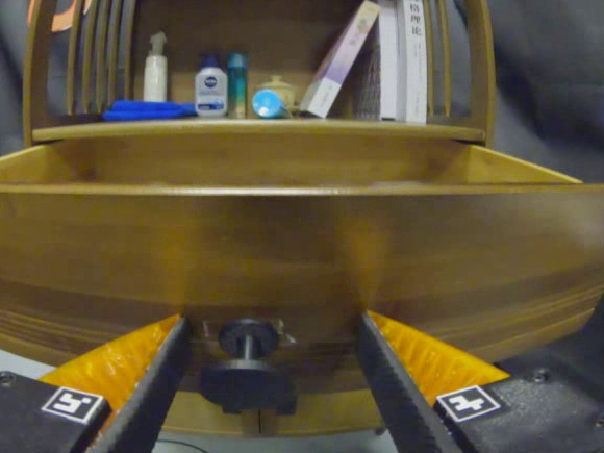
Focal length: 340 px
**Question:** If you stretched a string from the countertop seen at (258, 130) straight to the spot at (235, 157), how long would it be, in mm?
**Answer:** about 45 millimeters

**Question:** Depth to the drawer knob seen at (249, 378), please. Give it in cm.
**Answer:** about 11.3 centimeters

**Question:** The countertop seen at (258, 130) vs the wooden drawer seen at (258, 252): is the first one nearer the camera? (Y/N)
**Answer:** N

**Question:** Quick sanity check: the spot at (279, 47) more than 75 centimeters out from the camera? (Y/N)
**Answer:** N

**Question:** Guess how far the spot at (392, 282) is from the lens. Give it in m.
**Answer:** about 0.148 meters

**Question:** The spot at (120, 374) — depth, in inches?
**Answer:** about 3.6 inches

